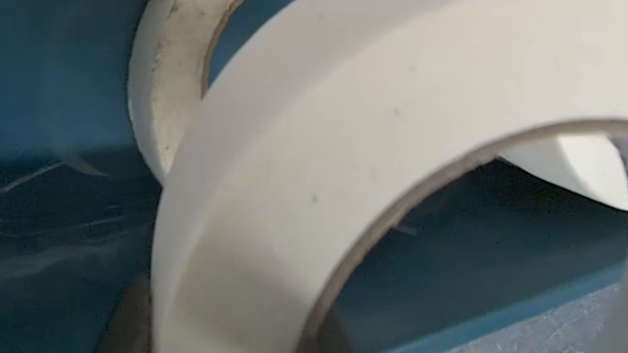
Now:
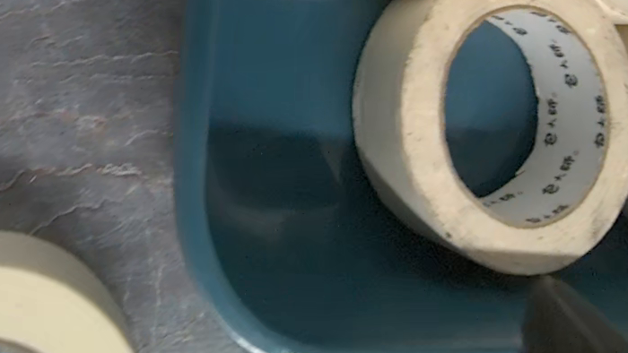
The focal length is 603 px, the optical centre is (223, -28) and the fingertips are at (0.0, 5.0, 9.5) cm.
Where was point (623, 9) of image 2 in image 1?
out of view
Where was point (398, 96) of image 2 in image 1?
[150, 105]
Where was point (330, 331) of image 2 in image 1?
out of view
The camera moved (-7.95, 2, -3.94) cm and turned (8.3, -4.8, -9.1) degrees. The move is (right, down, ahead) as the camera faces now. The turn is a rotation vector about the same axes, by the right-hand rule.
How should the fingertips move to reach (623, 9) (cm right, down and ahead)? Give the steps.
Same point in image 1: out of view, so can't triangulate
Depth by eye ≈ 25.3 cm
Right of the camera ≈ 16.8 cm
Down from the camera ≈ 1.4 cm
From the fingertips = (right, down, depth) - fingertips = (16.8, 1.4, 25.3) - (0.0, 5.0, 9.5) = (16.8, -3.6, 15.8) cm
Would the fingertips close on that exact spot? no
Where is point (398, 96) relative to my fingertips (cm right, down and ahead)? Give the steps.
Same point in image 1: (150, 105)
Lens distortion: small
Corrected for the turn = (150, 105) rotated by (-8.3, 4.8, 9.1) degrees = (171, 189)
Disparity in x = 171 - 398 = -227 px
Pixels from centre = 171 - 223 = -52 px
Depth = (focal length · move right - pixels from centre · move ahead) / disparity = (603 · (-7.95) - (-52) · (-3.94)) / (-227) = (-4793.85 - 204.88) / (-227) = -4998.73 / (-227) = 22.0 cm
Right of the camera ≈ 6.4 cm
Down from the camera ≈ 4.2 cm
From the fingertips = (right, down, depth) - fingertips = (6.4, 4.2, 22.0) - (0.0, 5.0, 9.5) = (6.4, -0.8, 12.5) cm
Would the fingertips close on that exact spot? no
